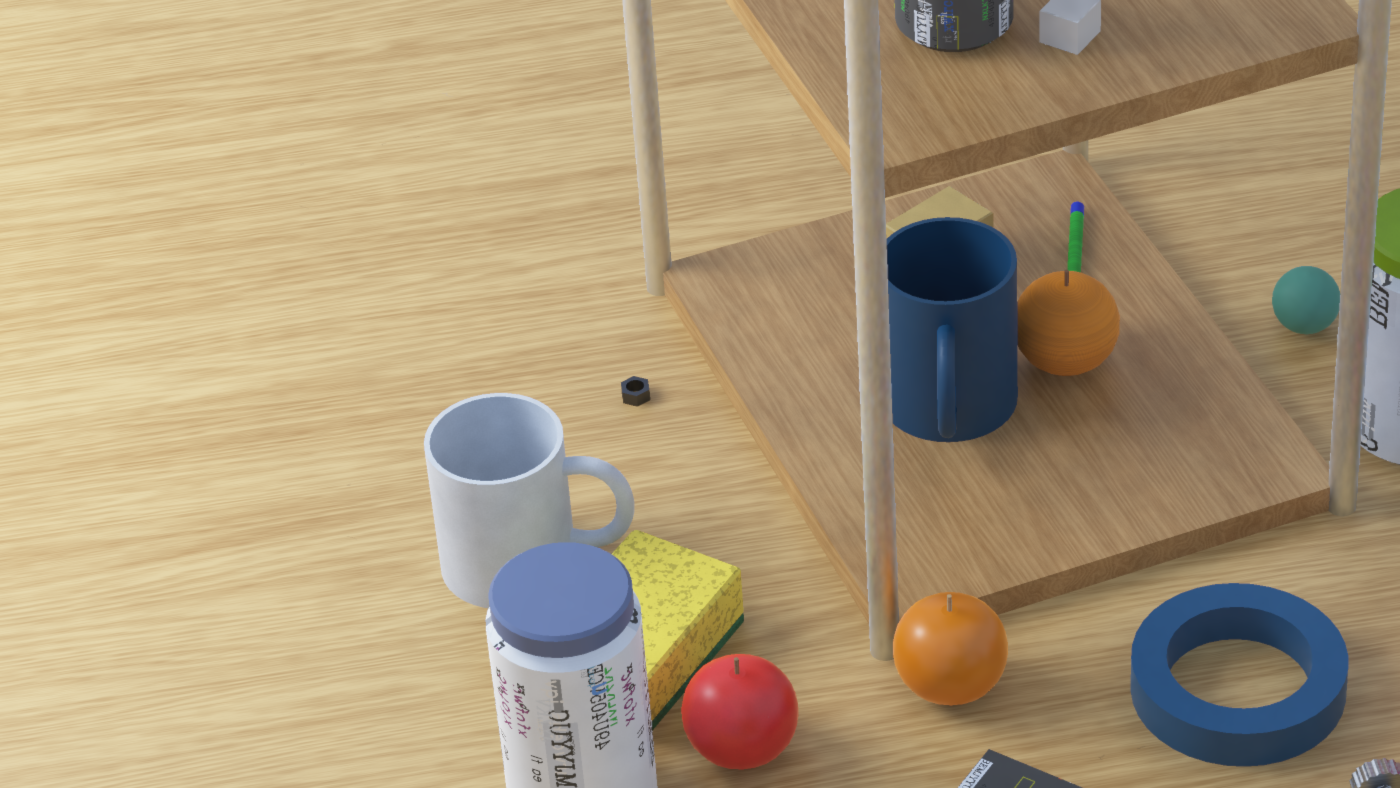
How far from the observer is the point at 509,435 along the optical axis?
2138 millimetres

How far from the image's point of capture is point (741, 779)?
2.016 metres

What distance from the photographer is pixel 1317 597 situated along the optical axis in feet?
6.873

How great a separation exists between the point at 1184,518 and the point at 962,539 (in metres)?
0.122

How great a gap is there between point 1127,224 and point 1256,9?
1.231 ft

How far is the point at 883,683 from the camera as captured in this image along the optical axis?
2064mm

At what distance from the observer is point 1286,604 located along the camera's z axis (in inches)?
81.01

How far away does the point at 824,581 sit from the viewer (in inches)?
83.74

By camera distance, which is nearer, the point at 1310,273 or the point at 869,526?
the point at 869,526

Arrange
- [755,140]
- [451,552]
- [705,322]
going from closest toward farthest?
1. [451,552]
2. [705,322]
3. [755,140]

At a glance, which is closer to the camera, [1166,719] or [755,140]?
[1166,719]

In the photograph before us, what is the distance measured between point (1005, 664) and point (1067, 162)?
448 mm

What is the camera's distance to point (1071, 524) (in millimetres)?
2125

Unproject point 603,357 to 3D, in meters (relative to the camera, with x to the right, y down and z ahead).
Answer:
(-0.057, -0.022, 2.285)

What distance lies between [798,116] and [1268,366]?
37.7 cm

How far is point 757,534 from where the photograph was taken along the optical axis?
2159 millimetres

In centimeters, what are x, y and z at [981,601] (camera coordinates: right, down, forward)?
(14.8, 10.9, 203.9)
